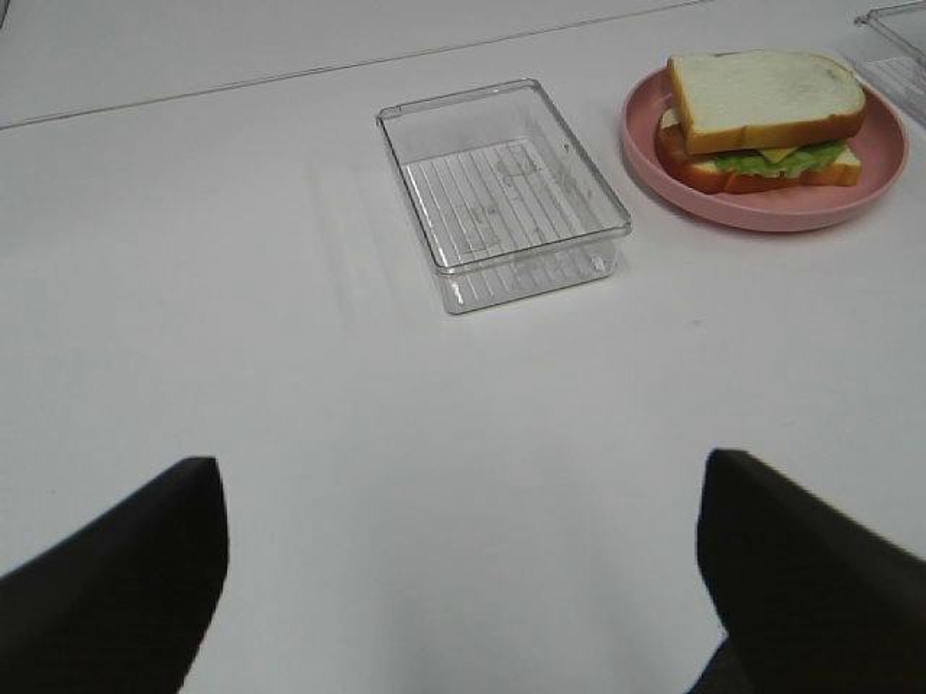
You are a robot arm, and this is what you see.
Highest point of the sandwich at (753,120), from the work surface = 5.9 centimeters
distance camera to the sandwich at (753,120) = 50.9 centimeters
